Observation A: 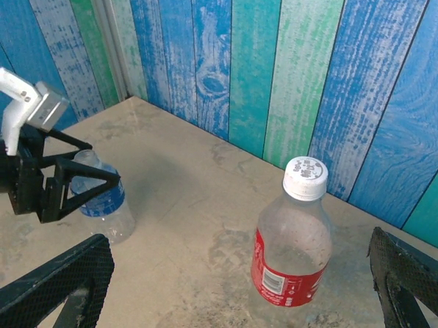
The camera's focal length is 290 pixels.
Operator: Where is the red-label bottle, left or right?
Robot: right
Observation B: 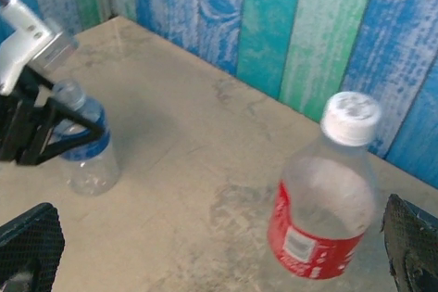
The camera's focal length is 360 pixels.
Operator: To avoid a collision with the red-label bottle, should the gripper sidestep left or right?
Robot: left
